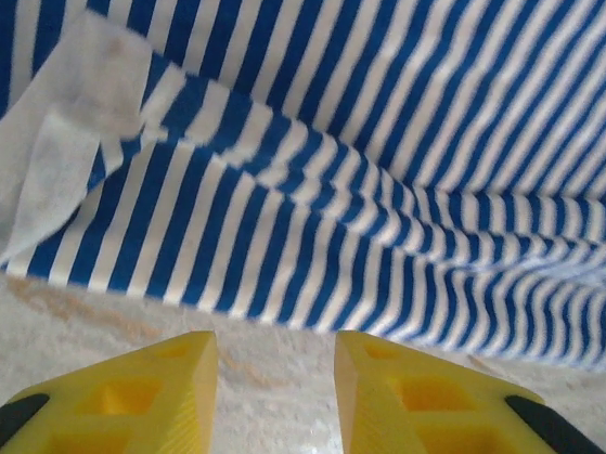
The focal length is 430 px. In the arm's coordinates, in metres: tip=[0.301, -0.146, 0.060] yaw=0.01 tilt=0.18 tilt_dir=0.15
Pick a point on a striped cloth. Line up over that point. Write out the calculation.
Striped cloth: at (374, 151)
Spot straight below the gripper: (252, 258)
Offset right in the image ≈ 0.037 m
Offset up in the image ≈ 0.030 m
Image right, in the arm's axes = (cos(yaw), sin(yaw)) = (cos(0.01), sin(0.01)) = (1.000, 0.010)
Image up, in the arm's axes = (-sin(yaw), cos(yaw)) = (-0.010, 1.000)
Move = offset right × image right + offset up × image up = 0.037 × (1.000, 0.010) + 0.030 × (-0.010, 1.000) = (0.037, 0.030) m
Goal = tip + move = (0.301, -0.146) + (0.037, 0.030) = (0.338, -0.116) m
Length of the move = √(0.037² + 0.030²) = 0.048 m
Lined up to begin with (within 0.02 m)? 0.048 ≥ 0.02, so no
